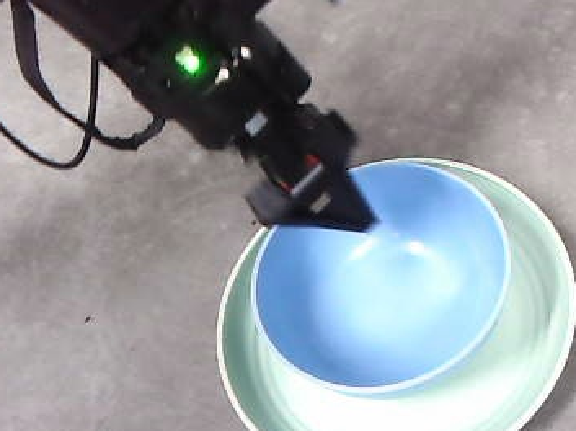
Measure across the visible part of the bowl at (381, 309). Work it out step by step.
Real size ≈ 13.4 cm
Edges: (283, 357), (490, 204)
Apparent size = √((490 − 283)² + (357 − 204)²) = 257 px
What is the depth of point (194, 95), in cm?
31.1
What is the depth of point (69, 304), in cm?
48.0
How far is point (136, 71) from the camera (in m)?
0.299
